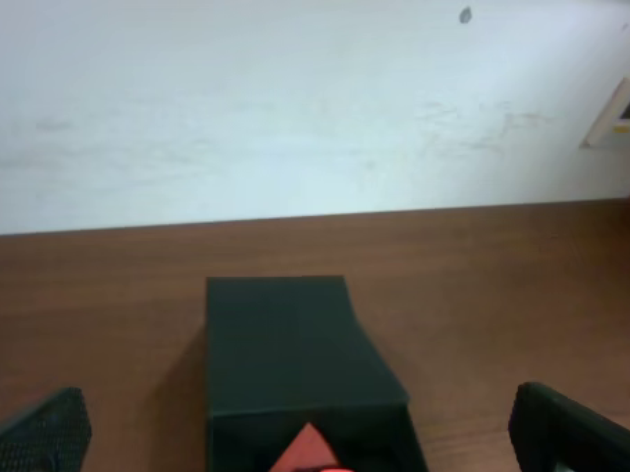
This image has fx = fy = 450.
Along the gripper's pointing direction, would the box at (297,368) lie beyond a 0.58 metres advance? Nope
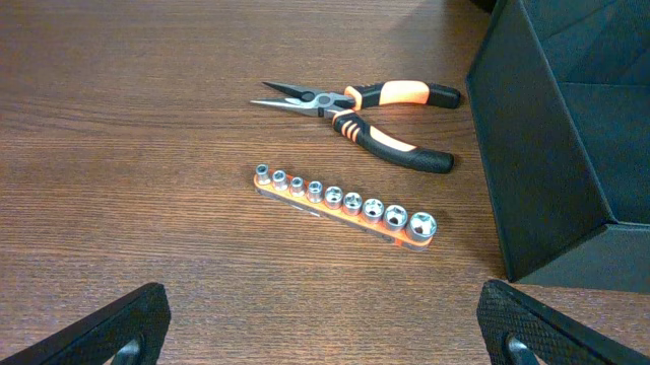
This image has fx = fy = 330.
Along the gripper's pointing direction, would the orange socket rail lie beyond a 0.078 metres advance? Yep
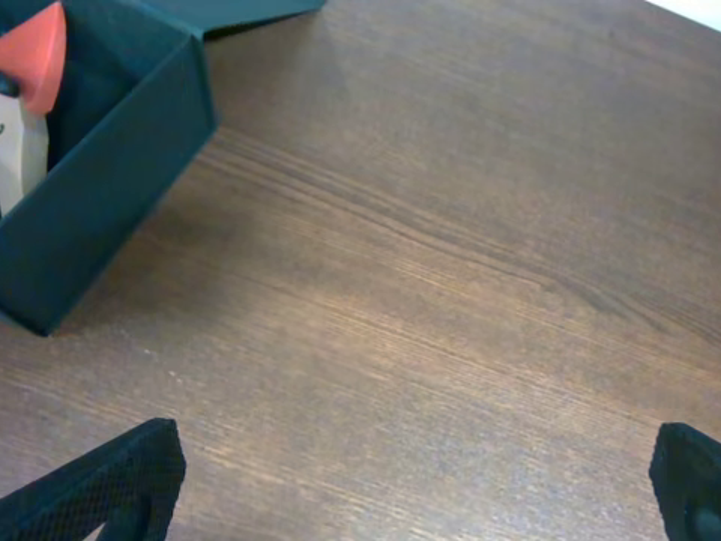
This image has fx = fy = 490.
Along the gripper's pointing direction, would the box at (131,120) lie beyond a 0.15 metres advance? Yep
